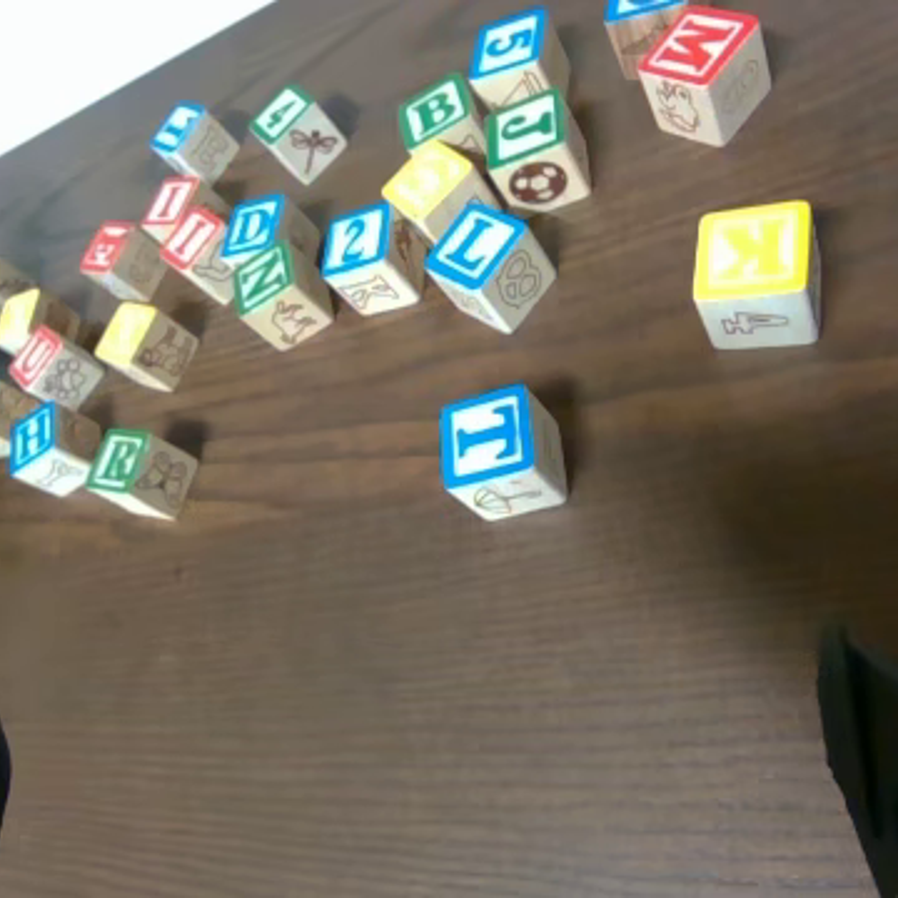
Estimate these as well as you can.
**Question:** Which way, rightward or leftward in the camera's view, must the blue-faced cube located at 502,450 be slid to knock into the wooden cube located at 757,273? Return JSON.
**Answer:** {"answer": "rightward"}

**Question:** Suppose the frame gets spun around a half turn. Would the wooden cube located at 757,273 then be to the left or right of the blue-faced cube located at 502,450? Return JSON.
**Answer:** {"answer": "left"}

